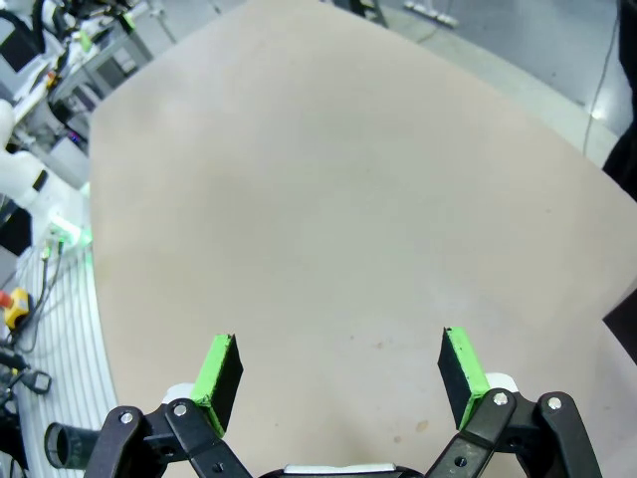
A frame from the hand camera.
### how far is point (623, 339) from point (342, 153) in real life
(Unit: centimeters) Just the number.
35.8

### how far is point (532, 251) from point (632, 232) in real life
(Unit: centimeters) Just the number.
12.1

### how far is point (143, 91) from point (98, 67) in real life
(Unit: centimeters) Just the number.
148.3

### is point (98, 67) nearer to camera compared to point (379, 425)
(Y/N)
N

### distance camera point (632, 232)
(Unit: centimeters) Just the number.
26.2

### Please report the distance between the lens and point (623, 339). (Unit: centimeters) Just the number.
22.4

### Which of these is closer to the viewer: point (342, 153) or point (143, 91)?
point (342, 153)

